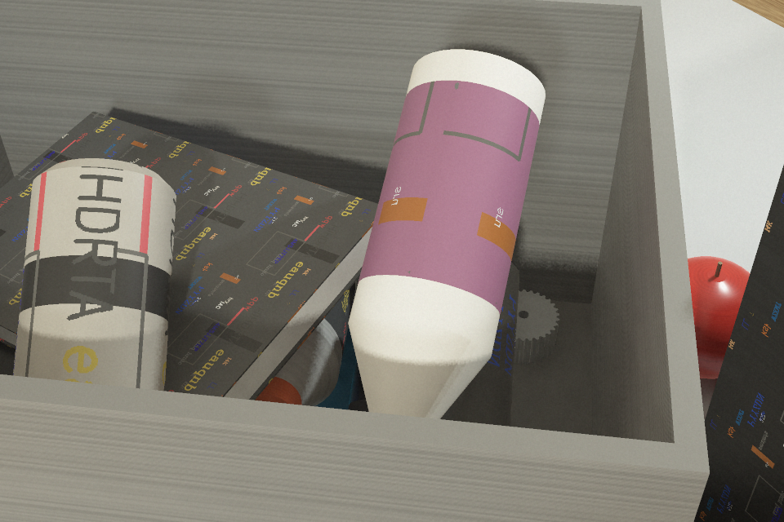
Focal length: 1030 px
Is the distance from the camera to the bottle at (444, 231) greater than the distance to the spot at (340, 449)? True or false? True.
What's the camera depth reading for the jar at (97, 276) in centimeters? 40.7 cm.
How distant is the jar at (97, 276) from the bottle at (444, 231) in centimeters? 13.9 cm.
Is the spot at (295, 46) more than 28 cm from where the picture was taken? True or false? True.
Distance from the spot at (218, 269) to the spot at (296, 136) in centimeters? 16.5 cm.
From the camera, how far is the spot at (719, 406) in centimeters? 48.7 cm.
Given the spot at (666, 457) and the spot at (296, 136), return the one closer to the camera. The spot at (666, 457).
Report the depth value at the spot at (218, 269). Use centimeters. 47.2 cm.
